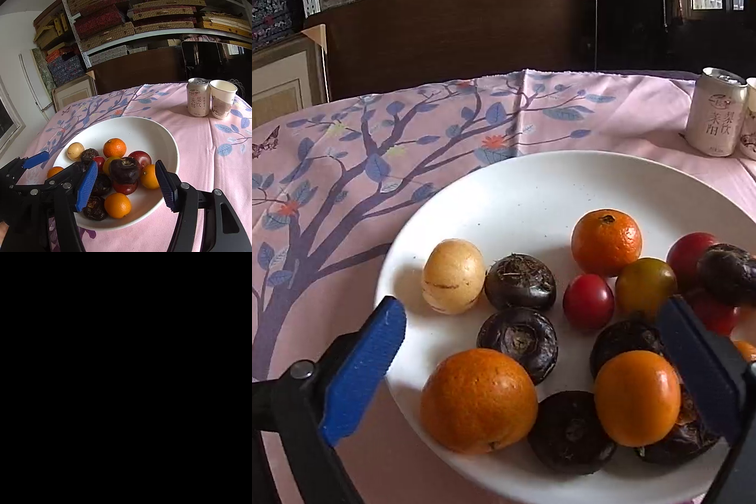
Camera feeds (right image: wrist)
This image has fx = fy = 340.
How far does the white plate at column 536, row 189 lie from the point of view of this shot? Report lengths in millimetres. 265 mm
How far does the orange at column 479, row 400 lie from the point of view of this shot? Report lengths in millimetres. 104 mm
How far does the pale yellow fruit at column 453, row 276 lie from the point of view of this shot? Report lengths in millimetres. 168 mm
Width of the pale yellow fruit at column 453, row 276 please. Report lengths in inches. 1.3 in
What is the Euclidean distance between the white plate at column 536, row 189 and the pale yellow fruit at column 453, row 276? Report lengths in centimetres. 11.8 cm
